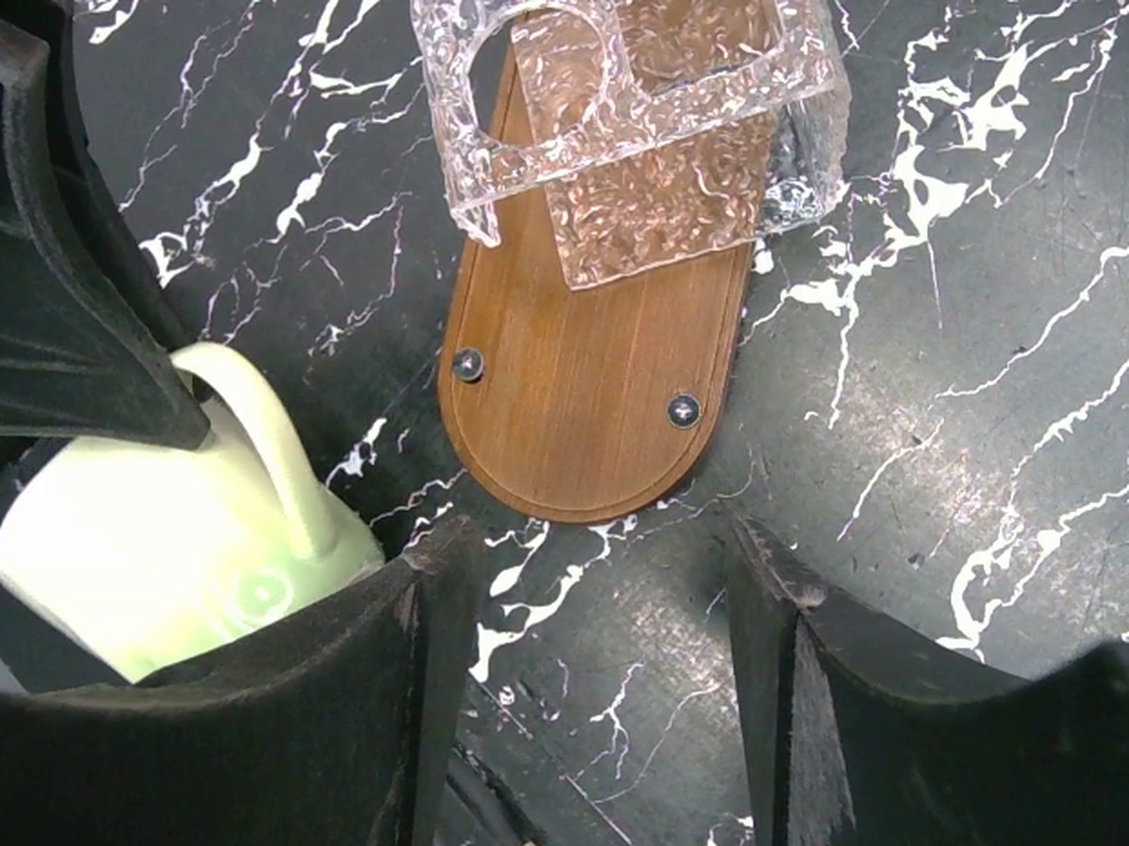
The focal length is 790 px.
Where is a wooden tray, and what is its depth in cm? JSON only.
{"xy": [572, 445], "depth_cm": 26.5}
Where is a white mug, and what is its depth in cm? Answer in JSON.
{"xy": [166, 549], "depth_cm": 23.3}
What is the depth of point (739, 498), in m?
0.279
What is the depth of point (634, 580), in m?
0.285
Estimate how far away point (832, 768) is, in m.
0.070
